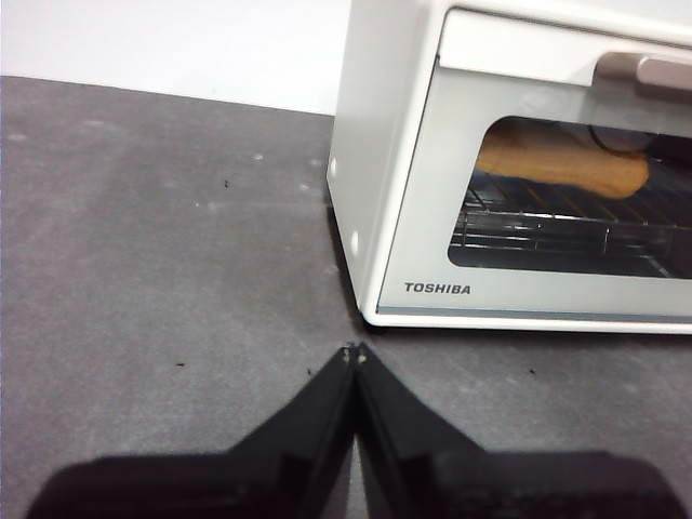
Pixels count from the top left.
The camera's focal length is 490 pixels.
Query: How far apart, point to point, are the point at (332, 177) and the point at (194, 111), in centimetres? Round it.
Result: Roughly 33 centimetres in a straight line.
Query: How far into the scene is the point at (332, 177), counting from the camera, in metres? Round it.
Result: Depth: 0.42 metres.
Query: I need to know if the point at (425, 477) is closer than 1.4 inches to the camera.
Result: no
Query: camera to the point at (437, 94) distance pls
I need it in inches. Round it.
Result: Its depth is about 9 inches.
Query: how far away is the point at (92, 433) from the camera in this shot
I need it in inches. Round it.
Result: Around 9 inches.
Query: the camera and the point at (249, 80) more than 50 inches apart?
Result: no
